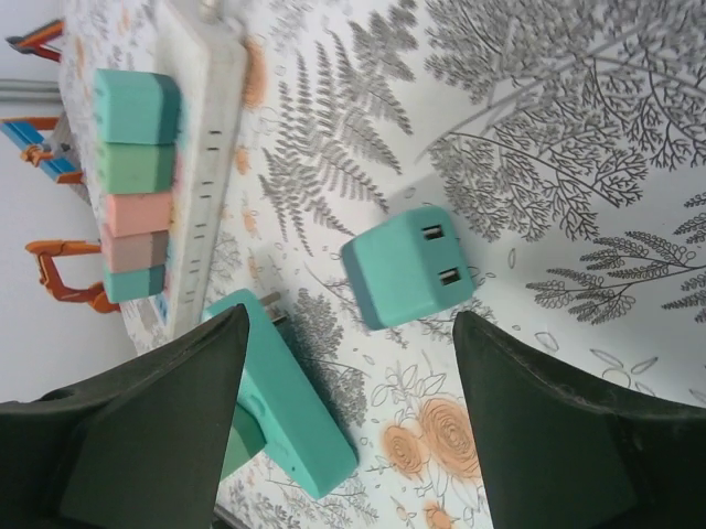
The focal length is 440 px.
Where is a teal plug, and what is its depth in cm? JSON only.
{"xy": [405, 267], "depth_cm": 16.3}
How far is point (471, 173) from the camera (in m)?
0.164
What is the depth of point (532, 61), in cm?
13.8
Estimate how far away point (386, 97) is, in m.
0.188
